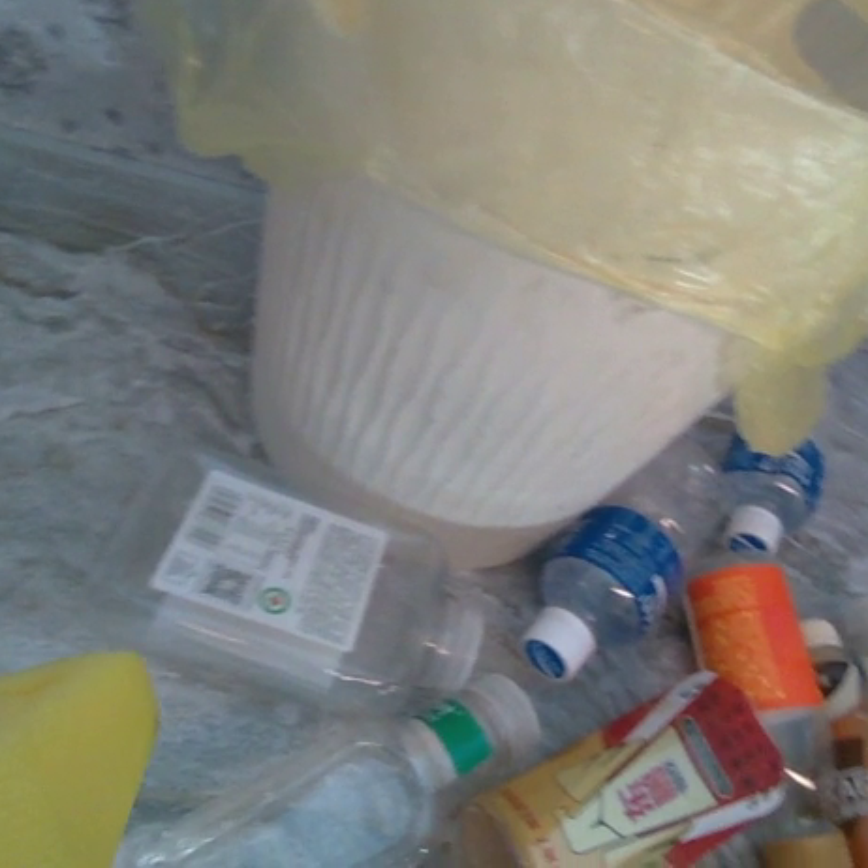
For a grab at the centre of this view, which way would the grab be too far relative to the white-capped bottle at column 615, row 568, right or left?
A: right B: left
B
If the image were flipped top-to-bottom, would the white-labelled bottle at column 335, row 609 lie to the right or left of the white-capped bottle at column 615, row 568?
A: left B: right
A
